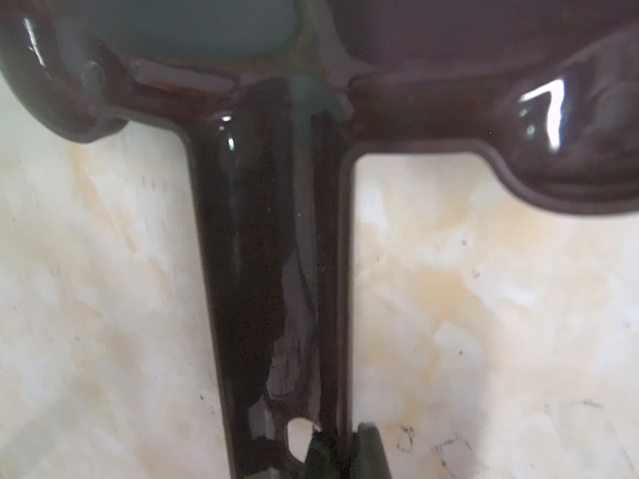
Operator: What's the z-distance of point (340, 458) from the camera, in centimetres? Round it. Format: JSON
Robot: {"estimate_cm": 9}
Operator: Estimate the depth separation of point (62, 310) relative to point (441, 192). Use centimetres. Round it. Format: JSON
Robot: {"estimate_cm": 8}
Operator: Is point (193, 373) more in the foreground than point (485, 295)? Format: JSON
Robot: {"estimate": false}
